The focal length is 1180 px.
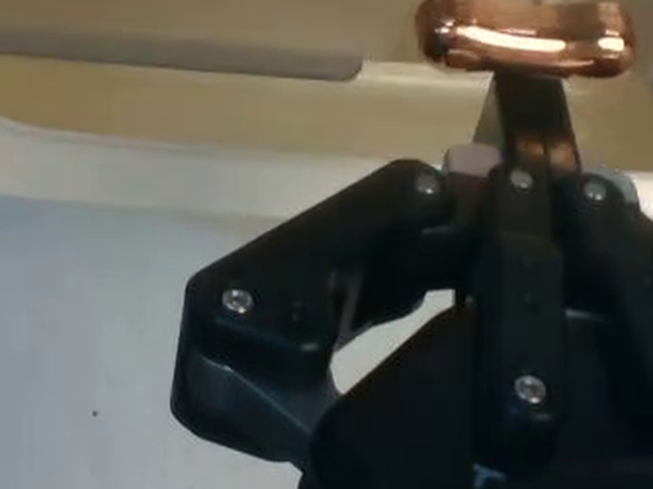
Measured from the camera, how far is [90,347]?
19.76 inches

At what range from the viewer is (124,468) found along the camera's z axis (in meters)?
0.517

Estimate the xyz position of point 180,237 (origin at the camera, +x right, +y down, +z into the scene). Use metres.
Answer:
(-0.060, -0.003, 0.494)

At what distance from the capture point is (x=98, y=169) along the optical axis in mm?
339

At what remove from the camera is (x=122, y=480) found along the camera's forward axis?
0.519 metres

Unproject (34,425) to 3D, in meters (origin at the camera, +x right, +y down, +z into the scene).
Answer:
(-0.125, 0.077, 0.508)

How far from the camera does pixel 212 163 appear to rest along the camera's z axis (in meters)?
0.341

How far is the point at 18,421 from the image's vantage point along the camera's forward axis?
50.7cm

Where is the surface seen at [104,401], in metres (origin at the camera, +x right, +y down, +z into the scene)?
(-0.095, 0.068, 0.509)

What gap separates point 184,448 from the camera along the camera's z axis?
0.518 metres

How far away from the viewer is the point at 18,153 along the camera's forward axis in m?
0.336

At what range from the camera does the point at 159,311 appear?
0.501 meters
